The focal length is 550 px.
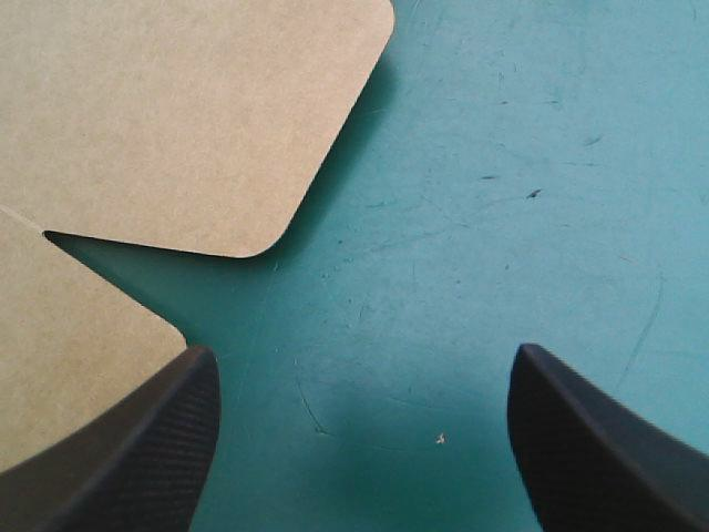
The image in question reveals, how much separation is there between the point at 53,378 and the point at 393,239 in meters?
0.140

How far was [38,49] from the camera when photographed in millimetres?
258

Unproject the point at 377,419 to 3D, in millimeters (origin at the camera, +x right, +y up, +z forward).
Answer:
(9, -64, 197)

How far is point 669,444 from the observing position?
0.080 meters

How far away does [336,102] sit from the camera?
23.2 centimetres

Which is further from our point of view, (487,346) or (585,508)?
(487,346)

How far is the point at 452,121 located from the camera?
229 mm

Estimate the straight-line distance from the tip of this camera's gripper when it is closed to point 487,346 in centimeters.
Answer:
9.2

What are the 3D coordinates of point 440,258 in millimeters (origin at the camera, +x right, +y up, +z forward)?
(34, -7, 213)

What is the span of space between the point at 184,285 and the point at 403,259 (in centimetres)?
8.9

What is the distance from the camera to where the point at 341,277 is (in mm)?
215

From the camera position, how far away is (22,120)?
0.249 meters

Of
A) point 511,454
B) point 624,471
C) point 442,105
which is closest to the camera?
point 624,471

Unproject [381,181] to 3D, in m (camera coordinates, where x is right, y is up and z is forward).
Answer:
(0.012, 0.024, 0.225)

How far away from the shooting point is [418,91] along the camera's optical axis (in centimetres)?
23.5

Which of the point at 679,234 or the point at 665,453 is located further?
the point at 679,234

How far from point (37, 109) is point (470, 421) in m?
0.228

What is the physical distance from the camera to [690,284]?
0.655 ft

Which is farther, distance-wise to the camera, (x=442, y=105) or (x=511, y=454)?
(x=442, y=105)

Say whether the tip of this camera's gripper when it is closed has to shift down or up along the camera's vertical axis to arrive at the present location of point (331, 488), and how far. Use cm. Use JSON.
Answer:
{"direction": "down", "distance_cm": 5.4}

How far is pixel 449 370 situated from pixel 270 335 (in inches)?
2.70

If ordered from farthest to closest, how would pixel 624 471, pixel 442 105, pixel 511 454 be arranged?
pixel 442 105 > pixel 511 454 > pixel 624 471

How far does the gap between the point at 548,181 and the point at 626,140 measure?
0.115ft

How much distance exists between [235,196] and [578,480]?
0.556 feet

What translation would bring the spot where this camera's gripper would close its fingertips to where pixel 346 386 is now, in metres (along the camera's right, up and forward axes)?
(-0.004, -0.022, 0.080)

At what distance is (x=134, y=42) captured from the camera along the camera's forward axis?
0.831 ft

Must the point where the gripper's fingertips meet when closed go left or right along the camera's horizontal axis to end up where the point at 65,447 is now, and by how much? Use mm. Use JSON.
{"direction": "left", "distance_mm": 43}
